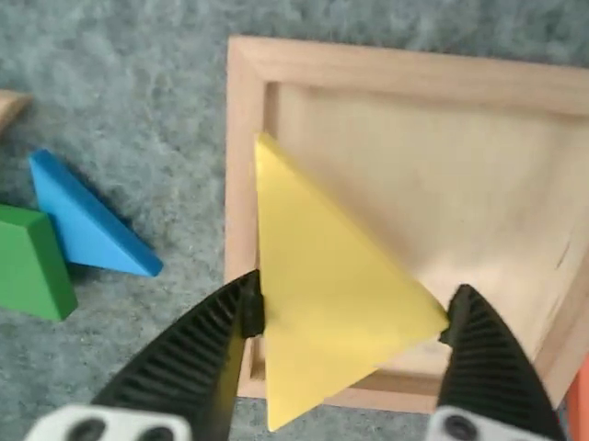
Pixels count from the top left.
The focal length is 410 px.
(1) Any idea how far the spot at (526, 402) is from the spot at (290, 390), in centimetres?
Solution: 6.8cm.
(2) Under 17cm from the camera, the spot at (156, 113)? Reply YES or NO.
Solution: YES.
(3) What's the camera's distance to the spot at (290, 390), in centimetres?
Solution: 12.6cm.
(4) what is distance of the spot at (68, 131) to the camera
I need it in centimetres.
Solution: 12.1cm.
(5) Camera distance of the spot at (526, 402), in centimetres?
Solution: 8.0cm.
